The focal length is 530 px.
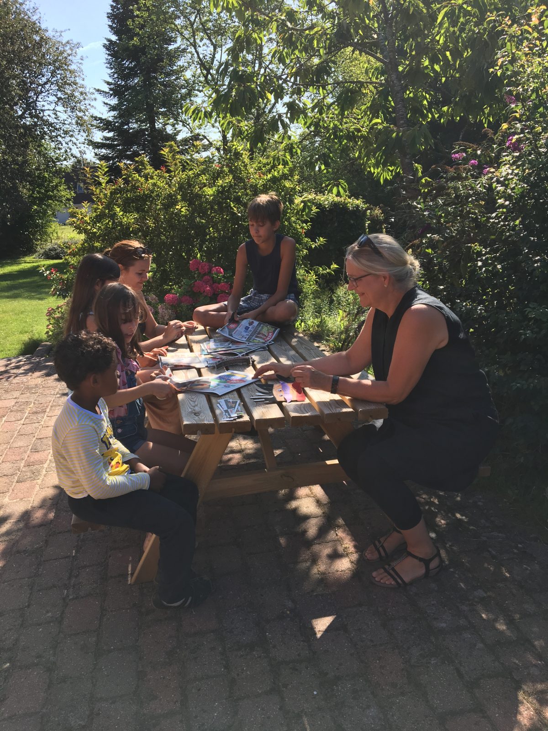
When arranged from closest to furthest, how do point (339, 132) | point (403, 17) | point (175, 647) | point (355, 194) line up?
1. point (175, 647)
2. point (403, 17)
3. point (339, 132)
4. point (355, 194)

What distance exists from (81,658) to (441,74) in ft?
19.3

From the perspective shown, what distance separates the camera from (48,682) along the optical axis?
7.10ft

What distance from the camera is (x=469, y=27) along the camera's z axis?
16.0 feet

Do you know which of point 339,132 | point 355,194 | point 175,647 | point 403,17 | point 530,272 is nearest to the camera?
point 175,647

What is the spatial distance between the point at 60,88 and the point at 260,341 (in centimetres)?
2153

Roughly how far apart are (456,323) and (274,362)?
1002 millimetres

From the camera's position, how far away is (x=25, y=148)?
1964 centimetres

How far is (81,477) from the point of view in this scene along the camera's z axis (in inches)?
85.8

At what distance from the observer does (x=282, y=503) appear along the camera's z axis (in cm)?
344

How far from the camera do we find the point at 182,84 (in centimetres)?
2209

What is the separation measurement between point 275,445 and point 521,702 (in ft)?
8.10

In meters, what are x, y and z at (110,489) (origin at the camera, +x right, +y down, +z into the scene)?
(-0.68, 0.52, 2.23)

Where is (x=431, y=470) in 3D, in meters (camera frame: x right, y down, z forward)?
(0.76, 0.50, 2.55)

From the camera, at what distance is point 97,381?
2.21 m

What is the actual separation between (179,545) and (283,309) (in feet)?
7.25

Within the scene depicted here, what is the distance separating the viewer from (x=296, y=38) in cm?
557

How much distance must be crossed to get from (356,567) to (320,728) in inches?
37.0

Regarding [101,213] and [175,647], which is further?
[101,213]

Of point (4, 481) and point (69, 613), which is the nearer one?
point (69, 613)

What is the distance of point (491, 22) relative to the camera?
16.0ft

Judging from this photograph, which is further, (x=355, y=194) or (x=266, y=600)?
(x=355, y=194)

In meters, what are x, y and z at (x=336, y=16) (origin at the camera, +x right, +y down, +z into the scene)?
(0.65, -3.63, 5.53)
